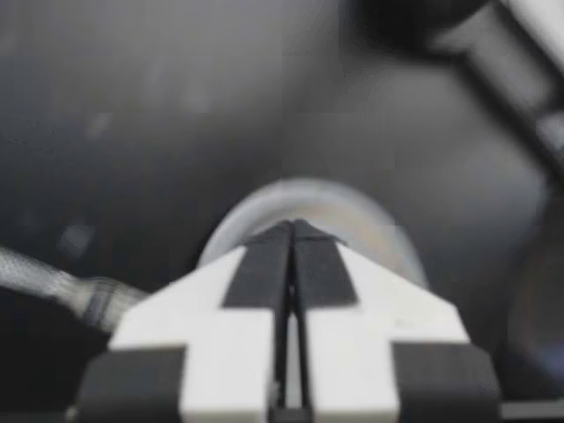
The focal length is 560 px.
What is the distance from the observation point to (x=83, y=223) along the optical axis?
0.399m

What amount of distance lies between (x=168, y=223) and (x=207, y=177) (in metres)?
0.047

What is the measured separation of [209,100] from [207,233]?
0.106m

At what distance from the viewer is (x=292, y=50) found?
50.0 cm

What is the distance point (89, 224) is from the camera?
1.315 feet

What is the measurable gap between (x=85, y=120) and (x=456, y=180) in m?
0.362

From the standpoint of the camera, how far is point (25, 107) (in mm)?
387

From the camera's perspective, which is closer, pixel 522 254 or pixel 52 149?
pixel 52 149

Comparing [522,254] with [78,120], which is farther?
[522,254]

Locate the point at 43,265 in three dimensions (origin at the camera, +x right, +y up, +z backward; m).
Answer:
(-0.176, -0.039, -0.385)

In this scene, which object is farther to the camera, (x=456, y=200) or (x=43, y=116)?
(x=456, y=200)

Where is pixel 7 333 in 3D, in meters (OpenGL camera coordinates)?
(-0.194, -0.083, -0.373)

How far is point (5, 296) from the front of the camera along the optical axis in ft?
1.227

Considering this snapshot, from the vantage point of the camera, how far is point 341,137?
511mm

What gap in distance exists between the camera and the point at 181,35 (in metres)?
0.449

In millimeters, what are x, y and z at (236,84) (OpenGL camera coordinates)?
(-52, 103, -465)

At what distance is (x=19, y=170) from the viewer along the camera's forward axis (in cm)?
38.2

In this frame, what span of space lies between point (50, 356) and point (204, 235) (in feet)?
0.447

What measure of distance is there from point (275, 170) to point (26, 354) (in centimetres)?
22.9

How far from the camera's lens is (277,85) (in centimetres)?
48.5

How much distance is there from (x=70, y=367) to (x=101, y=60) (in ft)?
0.730
